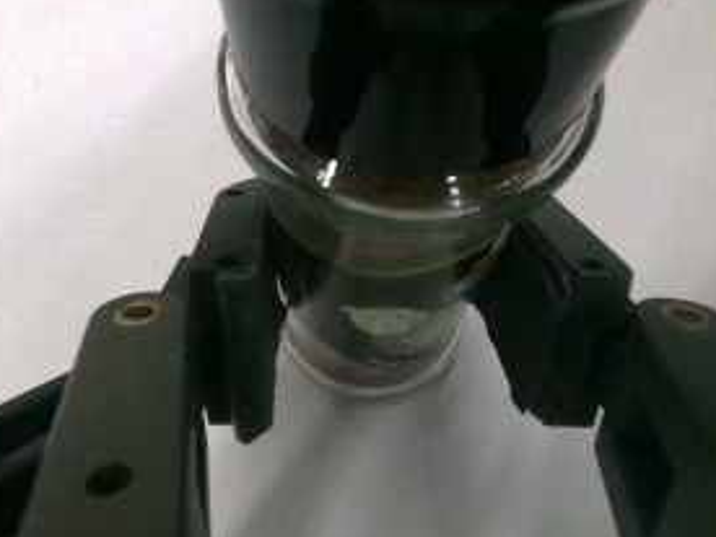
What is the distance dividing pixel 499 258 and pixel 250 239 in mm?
36

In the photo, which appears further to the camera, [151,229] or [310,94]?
[151,229]

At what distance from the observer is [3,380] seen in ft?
0.41

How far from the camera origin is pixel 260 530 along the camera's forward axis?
0.11 m

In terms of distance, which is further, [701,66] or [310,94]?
[701,66]

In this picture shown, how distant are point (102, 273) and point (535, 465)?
109 millimetres

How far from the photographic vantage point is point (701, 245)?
0.473 ft

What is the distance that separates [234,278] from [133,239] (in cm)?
9.1

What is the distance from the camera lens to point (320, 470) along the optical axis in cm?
11.7

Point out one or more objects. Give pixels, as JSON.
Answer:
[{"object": "small glass spice jar", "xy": [405, 164]}]

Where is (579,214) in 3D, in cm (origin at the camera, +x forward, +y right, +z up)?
(14.7, 5.7, 1.4)

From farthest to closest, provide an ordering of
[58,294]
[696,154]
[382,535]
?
[696,154] → [58,294] → [382,535]

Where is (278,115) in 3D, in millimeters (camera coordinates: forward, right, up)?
(48, -7, 13)

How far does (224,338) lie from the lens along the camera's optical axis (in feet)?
0.21

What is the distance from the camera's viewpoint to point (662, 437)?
0.05 metres

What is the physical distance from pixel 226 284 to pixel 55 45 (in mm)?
150

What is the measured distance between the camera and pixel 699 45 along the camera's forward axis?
17.6 cm

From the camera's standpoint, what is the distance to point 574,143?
0.176 feet
